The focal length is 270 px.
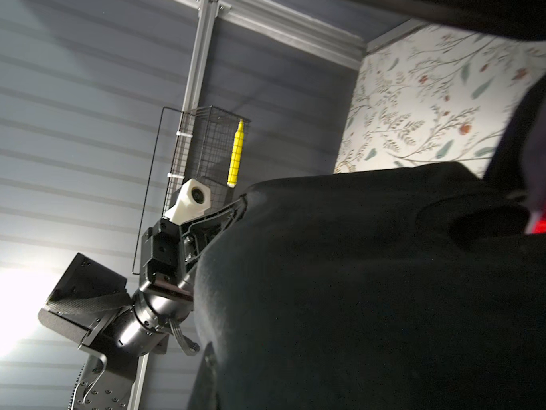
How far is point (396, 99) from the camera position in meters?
0.548

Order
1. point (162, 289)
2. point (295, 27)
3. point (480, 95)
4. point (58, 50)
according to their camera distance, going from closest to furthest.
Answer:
point (162, 289), point (480, 95), point (58, 50), point (295, 27)

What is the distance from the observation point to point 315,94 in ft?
2.290

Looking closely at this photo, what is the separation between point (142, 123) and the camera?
21.90 inches

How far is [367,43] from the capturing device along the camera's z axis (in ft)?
2.271

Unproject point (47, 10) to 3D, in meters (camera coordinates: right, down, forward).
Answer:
(-0.443, -0.360, 0.460)

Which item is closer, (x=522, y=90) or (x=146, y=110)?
(x=522, y=90)

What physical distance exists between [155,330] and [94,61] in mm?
532

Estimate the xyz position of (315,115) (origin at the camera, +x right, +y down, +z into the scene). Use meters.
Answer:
(0.100, -0.212, 0.707)

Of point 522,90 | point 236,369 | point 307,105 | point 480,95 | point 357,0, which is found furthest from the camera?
point 307,105

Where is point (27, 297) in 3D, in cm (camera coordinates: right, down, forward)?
(-55.4, 19.8, 52.3)

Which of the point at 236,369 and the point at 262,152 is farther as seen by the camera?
the point at 262,152

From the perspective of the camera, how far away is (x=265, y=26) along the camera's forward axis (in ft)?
2.003

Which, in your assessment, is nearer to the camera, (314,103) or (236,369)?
(236,369)

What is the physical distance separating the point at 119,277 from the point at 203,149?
39.3 centimetres

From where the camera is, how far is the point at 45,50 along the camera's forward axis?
0.468 meters

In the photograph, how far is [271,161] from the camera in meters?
0.684

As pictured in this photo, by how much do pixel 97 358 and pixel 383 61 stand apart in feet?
2.250

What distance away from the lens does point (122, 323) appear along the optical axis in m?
0.258

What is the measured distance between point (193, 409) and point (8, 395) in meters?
0.856

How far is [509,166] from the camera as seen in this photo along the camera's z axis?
0.268 metres

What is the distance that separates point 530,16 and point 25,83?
2.382ft

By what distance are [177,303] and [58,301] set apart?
11.0 centimetres
